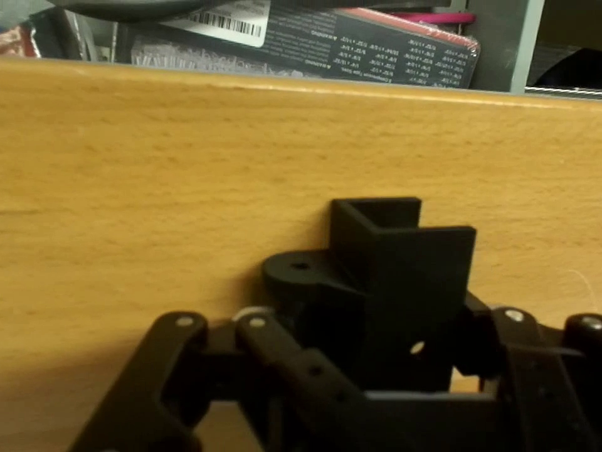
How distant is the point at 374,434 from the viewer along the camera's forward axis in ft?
0.244

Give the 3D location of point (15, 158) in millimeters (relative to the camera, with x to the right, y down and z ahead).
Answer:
(-77, -18, 123)

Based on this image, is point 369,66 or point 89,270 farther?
point 369,66

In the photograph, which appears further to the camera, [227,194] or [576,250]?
[576,250]

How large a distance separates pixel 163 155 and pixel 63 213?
0.109 ft

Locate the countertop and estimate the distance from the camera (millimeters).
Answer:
(73, 188), 129 millimeters

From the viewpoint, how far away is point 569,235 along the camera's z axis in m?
0.190

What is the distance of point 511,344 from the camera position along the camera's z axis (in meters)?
0.105

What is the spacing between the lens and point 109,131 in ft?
0.418

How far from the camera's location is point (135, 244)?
14.0 centimetres

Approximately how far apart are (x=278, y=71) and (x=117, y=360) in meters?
0.170

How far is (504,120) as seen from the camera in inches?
6.46

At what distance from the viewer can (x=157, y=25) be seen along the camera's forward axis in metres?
0.224

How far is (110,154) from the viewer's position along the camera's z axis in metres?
0.129

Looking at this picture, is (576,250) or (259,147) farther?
(576,250)

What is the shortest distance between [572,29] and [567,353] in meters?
0.673

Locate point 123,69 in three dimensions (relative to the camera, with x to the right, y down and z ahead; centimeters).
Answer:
(-4.9, -4.3, 12.6)

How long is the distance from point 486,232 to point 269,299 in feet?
0.284
